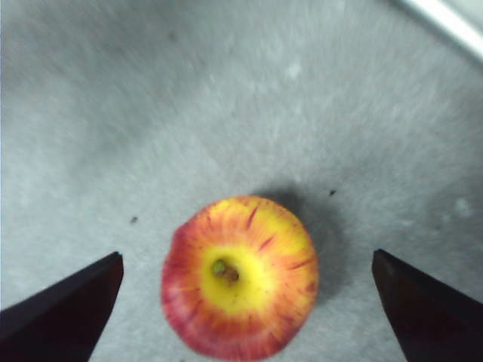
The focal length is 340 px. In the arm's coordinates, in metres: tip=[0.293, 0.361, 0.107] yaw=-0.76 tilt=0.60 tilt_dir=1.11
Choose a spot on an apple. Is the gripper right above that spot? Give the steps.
Apple: pixel (240, 278)
Going straight down, the gripper lands at: (256, 260)
Offset right in the image ≈ -0.008 m
Offset up in the image ≈ -0.008 m
Image right, in the arm's axes = (cos(yaw), sin(yaw)) = (cos(-0.76), sin(-0.76)) = (0.725, -0.689)
Image up, in the arm's axes = (-sin(yaw), cos(yaw)) = (0.689, 0.725)
Move = offset right × image right + offset up × image up = -0.008 × (0.725, -0.689) + (-0.008) × (0.689, 0.725) = (-0.011, 0.000) m
New position = tip + move = (0.293, 0.361) + (-0.011, 0.000) = (0.282, 0.361) m
Length of the move = √((-0.011)² + 0.000²) = 0.011 m
Lined up (within 0.02 m)? 0.011 < 0.02, so yes
